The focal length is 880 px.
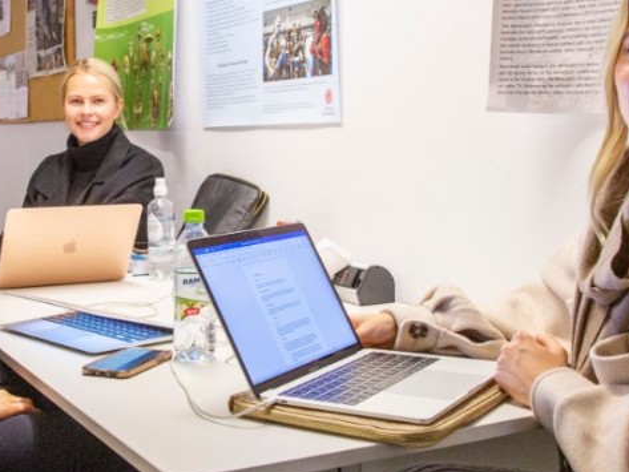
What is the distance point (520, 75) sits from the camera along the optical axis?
5.69 feet

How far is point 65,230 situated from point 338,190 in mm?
728

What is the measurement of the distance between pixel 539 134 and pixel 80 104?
1877 mm

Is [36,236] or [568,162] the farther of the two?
[36,236]

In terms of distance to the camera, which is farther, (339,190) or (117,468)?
(339,190)

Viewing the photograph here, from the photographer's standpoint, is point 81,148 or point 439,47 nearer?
point 439,47

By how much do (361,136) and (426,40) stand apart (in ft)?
1.13

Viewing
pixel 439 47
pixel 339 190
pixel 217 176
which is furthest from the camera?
pixel 217 176

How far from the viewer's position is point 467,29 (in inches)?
74.0

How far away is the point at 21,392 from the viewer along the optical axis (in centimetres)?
205

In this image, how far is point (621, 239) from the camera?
1.30 m

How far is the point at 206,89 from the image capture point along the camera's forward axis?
2.91 metres

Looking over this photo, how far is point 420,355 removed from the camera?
1.60 meters

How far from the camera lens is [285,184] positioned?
2584mm

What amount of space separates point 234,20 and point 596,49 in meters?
1.38

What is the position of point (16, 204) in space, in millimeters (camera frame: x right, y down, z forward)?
(-1622, -174, 4751)

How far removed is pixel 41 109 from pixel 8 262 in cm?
215

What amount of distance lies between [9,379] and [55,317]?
0.29 metres

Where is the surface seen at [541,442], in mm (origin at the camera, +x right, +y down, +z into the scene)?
(455, 412, 1808)

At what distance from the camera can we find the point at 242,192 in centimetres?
269

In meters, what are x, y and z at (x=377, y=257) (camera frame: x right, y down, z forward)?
(0.16, 0.05, 2.23)

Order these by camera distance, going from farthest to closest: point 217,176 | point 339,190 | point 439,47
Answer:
1. point 217,176
2. point 339,190
3. point 439,47

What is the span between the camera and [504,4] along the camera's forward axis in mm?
1757
